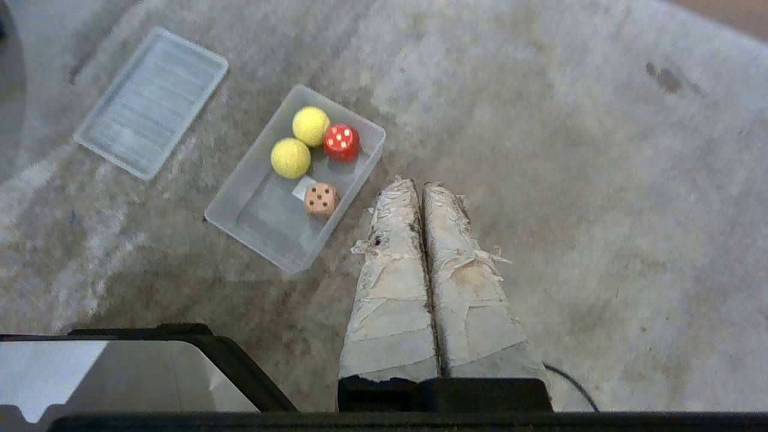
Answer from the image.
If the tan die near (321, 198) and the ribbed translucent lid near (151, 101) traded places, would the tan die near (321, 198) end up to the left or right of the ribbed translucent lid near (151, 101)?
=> Left
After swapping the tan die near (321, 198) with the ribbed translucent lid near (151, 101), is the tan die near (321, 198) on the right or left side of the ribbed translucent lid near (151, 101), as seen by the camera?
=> Left
